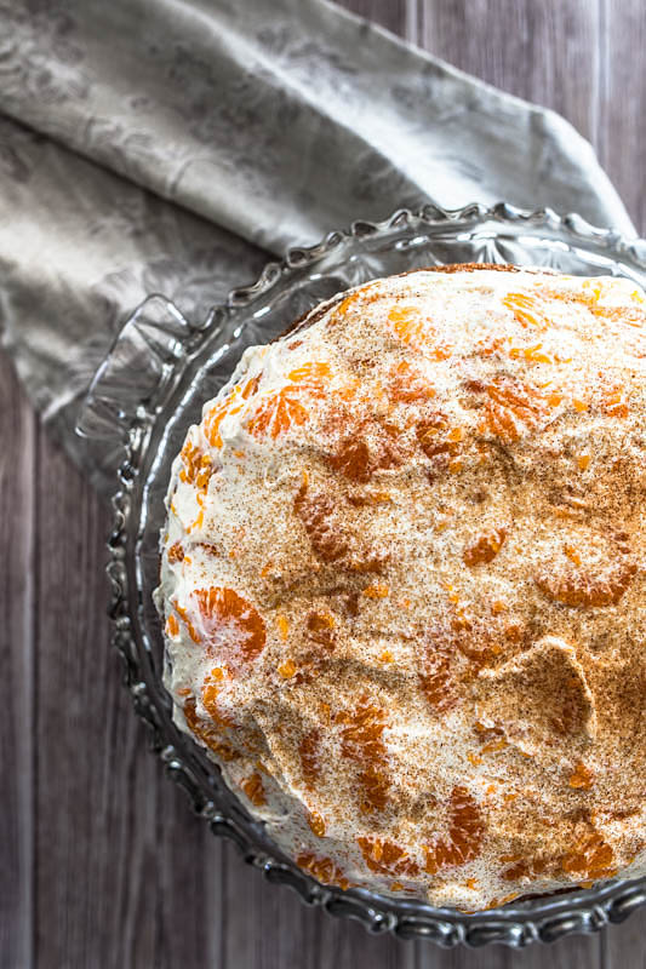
camera range to point 194,651 (inches) ... 21.8
the mandarin orange segment at pixel 366,752 ↔ point 341,424 distance (inches) ... 4.6
the mandarin orange segment at pixel 366,752 z distance from camera (inches) ... 21.1
camera depth of point 347,596 (inches) ... 21.1
point 316,804 depth value (inches) ... 21.5
point 341,424 observed depth (inches) ... 21.1
